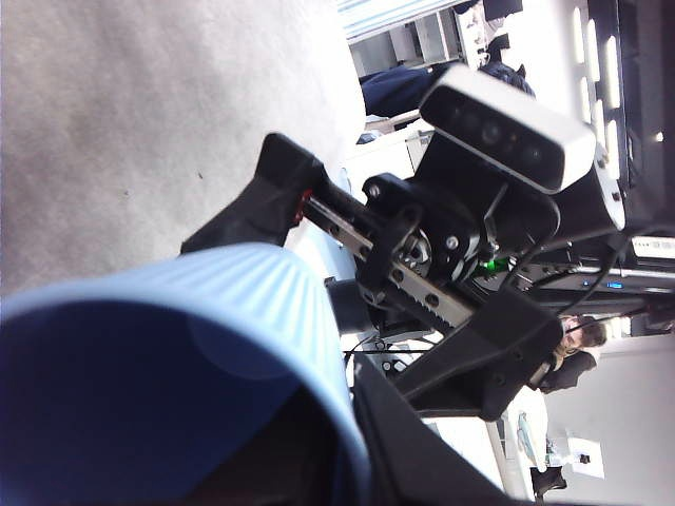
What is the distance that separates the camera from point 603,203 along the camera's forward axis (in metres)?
0.207

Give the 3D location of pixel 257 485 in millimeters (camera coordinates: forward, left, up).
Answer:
(70, 13, -34)

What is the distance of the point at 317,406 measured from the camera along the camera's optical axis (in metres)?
0.092

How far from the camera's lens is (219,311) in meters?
0.079

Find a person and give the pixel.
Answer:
(578, 335)

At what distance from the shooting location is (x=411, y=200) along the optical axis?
22.7 centimetres

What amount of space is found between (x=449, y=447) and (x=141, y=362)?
92 mm

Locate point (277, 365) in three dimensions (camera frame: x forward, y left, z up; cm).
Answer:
(17.3, 2.4, -4.1)

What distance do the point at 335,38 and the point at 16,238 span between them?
62.4 cm

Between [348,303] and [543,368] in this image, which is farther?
[348,303]

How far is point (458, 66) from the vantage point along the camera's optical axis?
20.4 cm

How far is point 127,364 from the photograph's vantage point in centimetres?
12.9

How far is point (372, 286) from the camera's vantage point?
23.4cm

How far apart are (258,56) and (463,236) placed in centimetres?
37.1

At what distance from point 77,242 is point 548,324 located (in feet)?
0.787

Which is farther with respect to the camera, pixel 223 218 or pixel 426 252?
pixel 426 252

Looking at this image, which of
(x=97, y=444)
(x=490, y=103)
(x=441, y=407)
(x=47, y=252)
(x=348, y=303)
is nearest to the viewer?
(x=97, y=444)

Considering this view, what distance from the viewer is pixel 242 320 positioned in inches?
3.13
